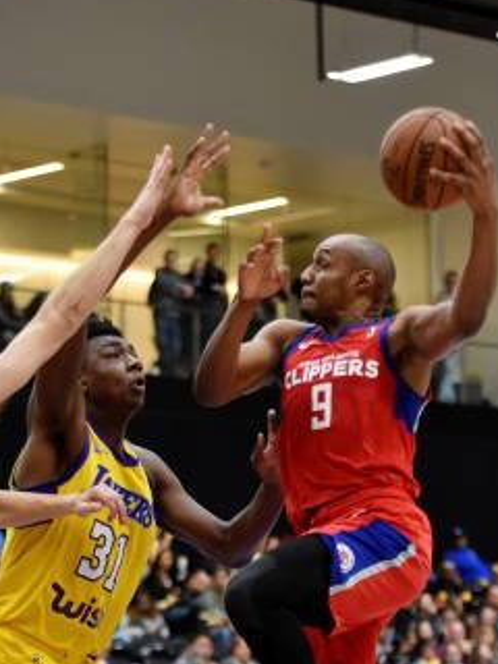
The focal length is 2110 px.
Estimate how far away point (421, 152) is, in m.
6.746
